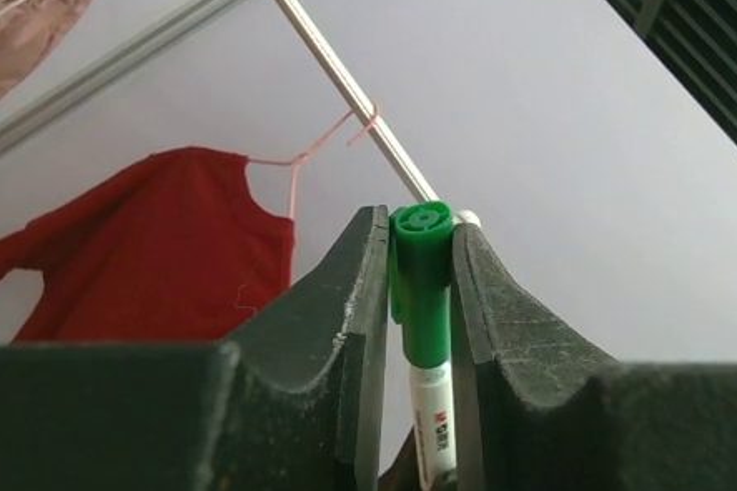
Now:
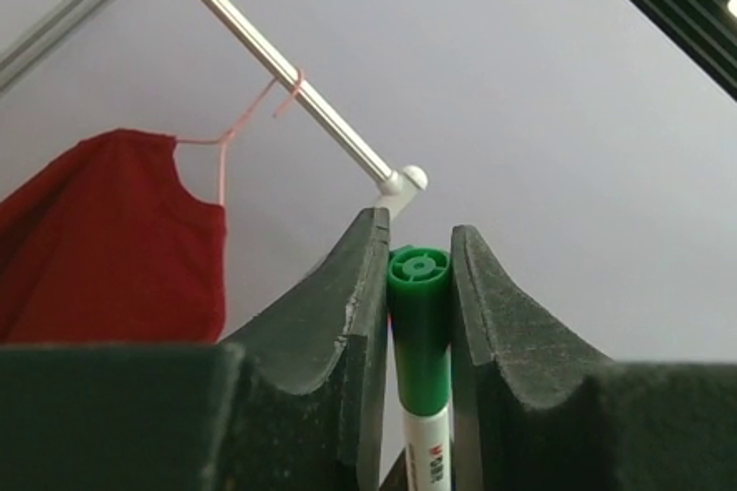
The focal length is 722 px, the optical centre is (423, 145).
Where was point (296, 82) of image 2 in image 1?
[372, 116]
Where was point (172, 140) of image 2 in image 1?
[244, 159]
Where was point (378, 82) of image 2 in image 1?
[436, 134]
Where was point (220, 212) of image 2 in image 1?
[290, 225]
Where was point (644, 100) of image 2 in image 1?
[689, 180]
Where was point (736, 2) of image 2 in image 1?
out of view
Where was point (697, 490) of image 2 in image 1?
on the gripper
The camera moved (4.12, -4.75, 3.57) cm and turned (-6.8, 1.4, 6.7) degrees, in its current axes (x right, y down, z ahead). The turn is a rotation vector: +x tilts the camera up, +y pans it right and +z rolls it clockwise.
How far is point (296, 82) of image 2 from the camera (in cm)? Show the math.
In image 1: (372, 116)
Lens distortion: small
Without the rotation = (372, 116) rotated by (6.8, -1.4, -6.7) degrees = (345, 37)
Disparity in x = 345 − 296 = 49 px
Pixels from centre = 345 − 423 = -78 px
Depth = (focal length × move right − pixels from centre × move ahead) ÷ disparity = (722 × 4.12 − (-78) × 3.57) ÷ 49 = (2974.64 − (-278.46)) ÷ 49 = 3253.1 ÷ 49 = 66.4 cm
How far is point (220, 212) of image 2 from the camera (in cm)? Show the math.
In image 1: (290, 225)
Lens distortion: small
Without the rotation = (290, 225) rotated by (6.8, -1.4, -6.7) degrees = (278, 155)
Disparity in x = 278 − 220 = 58 px
Pixels from centre = 278 − 423 = -145 px
Depth = (focal length × move right − pixels from centre × move ahead) ÷ disparity = (722 × 4.12 − (-145) × 3.57) ÷ 58 = (2974.64 − (-517.65)) ÷ 58 = 3492.29 ÷ 58 = 60.2 cm
